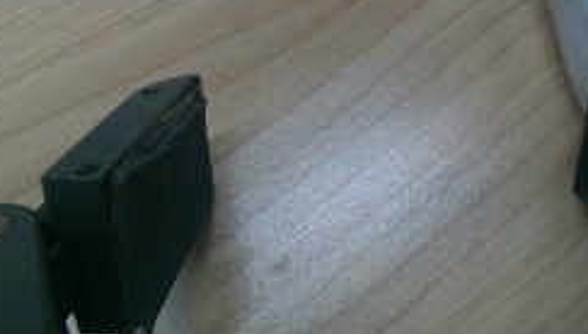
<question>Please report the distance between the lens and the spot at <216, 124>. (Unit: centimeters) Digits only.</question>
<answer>11.2</answer>
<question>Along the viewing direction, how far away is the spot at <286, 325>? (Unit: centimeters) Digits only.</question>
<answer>9.7</answer>
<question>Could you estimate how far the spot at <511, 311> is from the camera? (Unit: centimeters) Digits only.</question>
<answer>9.4</answer>
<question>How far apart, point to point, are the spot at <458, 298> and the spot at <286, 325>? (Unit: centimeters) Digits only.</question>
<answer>3.2</answer>
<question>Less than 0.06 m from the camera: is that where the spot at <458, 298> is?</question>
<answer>no</answer>
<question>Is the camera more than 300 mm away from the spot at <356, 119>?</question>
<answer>no</answer>
